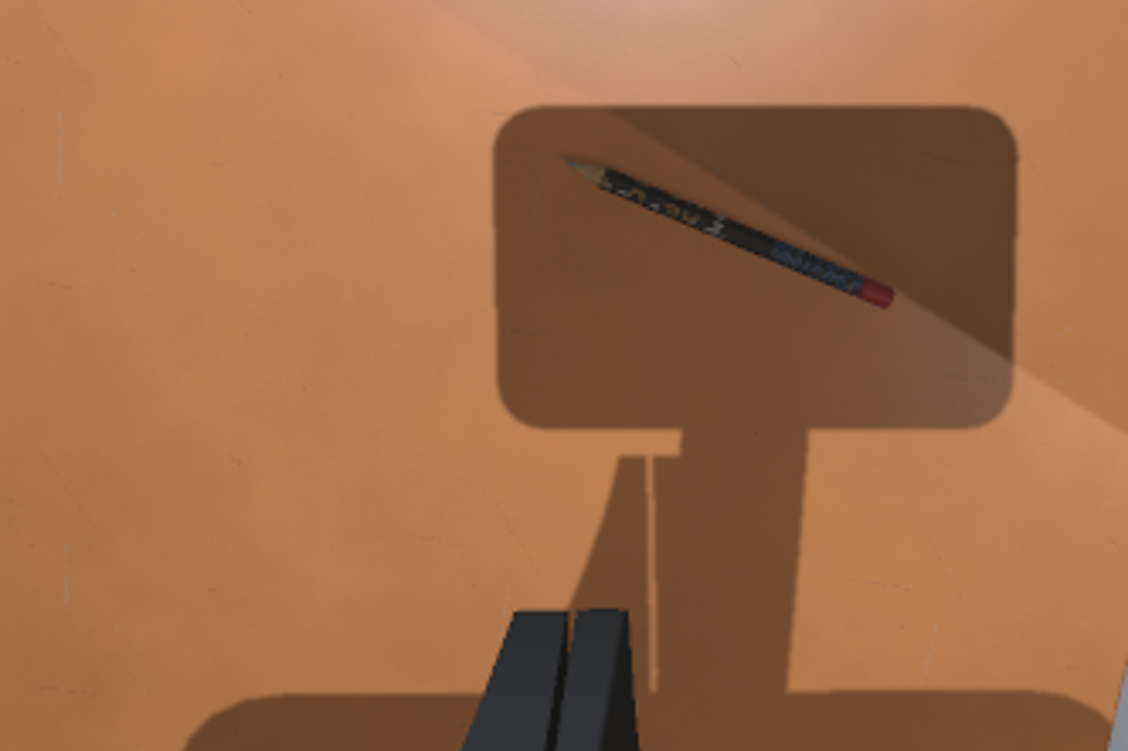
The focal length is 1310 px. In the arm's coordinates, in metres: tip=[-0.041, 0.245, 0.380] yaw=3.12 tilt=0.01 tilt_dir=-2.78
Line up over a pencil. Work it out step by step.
Pencil: pixel (735, 232)
Spot straight below the gripper: (637, 139)
Gap right in the image: about 0.031 m
Gap up in the image: about -0.029 m
Image right, in the arm's axes = (cos(yaw), sin(yaw)) = (cos(3.12), sin(3.12)) = (-1.000, 0.022)
Image up, in the arm's axes = (-sin(yaw), cos(yaw)) = (-0.022, -1.000)
Move = gap right * image right + gap up * image up = 0.031 * (-1.000, 0.022) + (-0.029) * (-0.022, -1.000) = (-0.030, 0.030) m
Target = tip + move = (-0.041, 0.245) + (-0.030, 0.030) = (-0.071, 0.275) m
Length of the move = sqrt((-0.030)^2 + 0.030^2) = 0.042 m
Lined up already (within 0.02 m)? 0.042 >= 0.02, so no
